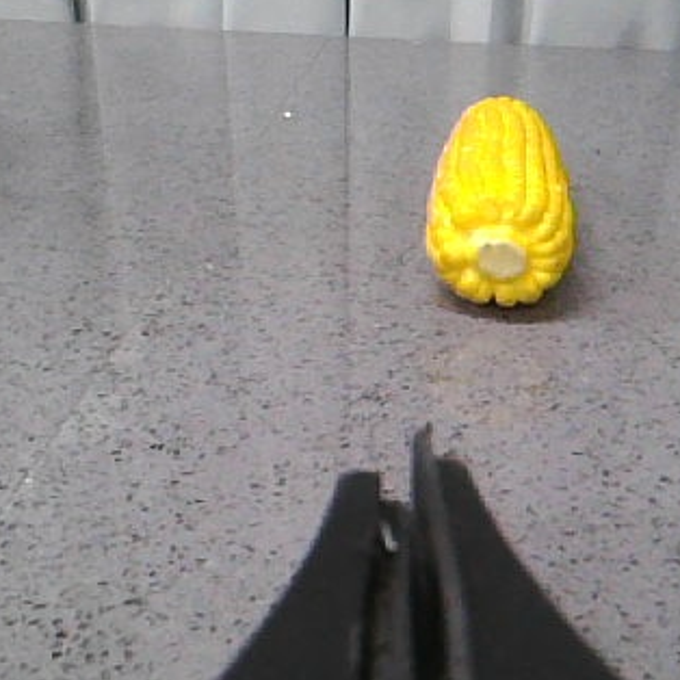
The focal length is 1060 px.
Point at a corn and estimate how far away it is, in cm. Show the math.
Location: (501, 215)
Edges: (429, 200), (570, 200)
Size in pixels = 570 - 429 = 141 px
Physical size: about 4.8 cm
Distance = focal length * physical size / size in pixels = 1060 * 4.8 / 141 = 36.1 cm
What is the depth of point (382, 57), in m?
0.713
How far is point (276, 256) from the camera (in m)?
0.409
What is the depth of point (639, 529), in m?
0.264
